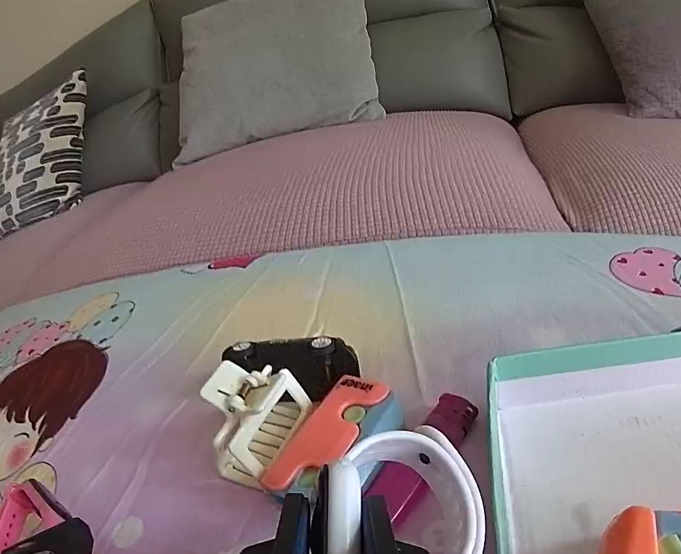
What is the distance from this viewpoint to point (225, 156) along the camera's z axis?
75.9cm

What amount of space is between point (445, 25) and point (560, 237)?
27.49 inches

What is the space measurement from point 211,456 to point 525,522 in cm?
15.3

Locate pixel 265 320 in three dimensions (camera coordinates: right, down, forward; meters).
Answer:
(-0.050, 0.028, 0.299)

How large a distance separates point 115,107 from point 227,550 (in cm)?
117.3

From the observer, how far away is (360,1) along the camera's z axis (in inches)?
31.21

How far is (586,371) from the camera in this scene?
0.580 feet

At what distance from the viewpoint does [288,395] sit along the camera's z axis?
0.211 m

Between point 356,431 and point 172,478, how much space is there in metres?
0.100

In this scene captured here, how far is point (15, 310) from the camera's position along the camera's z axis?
47.6 cm

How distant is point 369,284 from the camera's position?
30.6cm

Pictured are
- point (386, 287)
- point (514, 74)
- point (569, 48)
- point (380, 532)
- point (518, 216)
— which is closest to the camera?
point (380, 532)

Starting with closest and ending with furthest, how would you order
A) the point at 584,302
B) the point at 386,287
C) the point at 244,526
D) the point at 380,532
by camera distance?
the point at 380,532 → the point at 244,526 → the point at 584,302 → the point at 386,287

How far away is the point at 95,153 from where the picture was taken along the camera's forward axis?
102.6 cm

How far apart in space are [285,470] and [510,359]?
0.105m

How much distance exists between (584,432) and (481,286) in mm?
127

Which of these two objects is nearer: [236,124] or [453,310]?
[453,310]

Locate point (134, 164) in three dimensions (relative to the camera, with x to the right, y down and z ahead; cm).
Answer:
(-49.9, -30.3, 103.6)

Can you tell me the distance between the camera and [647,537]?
9.0cm

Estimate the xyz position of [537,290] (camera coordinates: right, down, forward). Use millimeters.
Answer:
(120, 3, 264)

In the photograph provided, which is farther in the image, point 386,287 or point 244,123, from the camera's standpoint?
point 244,123

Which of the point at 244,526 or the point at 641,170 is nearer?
the point at 244,526

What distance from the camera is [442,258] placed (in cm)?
31.7
